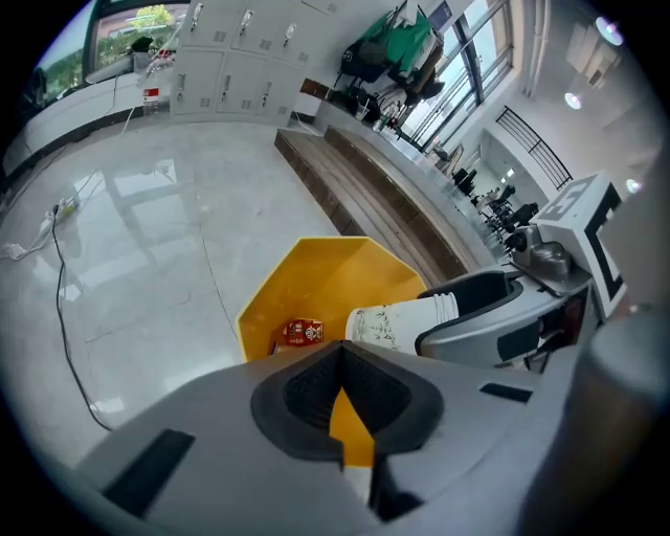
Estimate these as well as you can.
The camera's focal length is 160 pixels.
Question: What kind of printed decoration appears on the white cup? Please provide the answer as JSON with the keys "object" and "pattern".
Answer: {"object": "white cup", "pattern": "green leaves"}

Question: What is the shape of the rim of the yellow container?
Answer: Polygonal, roughly octagonal

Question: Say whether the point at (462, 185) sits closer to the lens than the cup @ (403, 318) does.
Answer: no

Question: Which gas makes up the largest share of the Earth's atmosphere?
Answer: Nitrogen

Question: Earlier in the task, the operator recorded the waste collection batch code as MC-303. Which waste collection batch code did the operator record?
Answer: MC-303

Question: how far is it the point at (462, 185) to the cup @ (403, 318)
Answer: 757.8 centimetres

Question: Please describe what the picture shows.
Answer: A wide-angle view from a robotic gripper shows a yellow container with a red packaged item inside and a white cup held near a second gripper, in a bright room with a glossy floor, lockers, wooden steps and large windows.

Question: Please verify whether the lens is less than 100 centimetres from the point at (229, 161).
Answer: yes

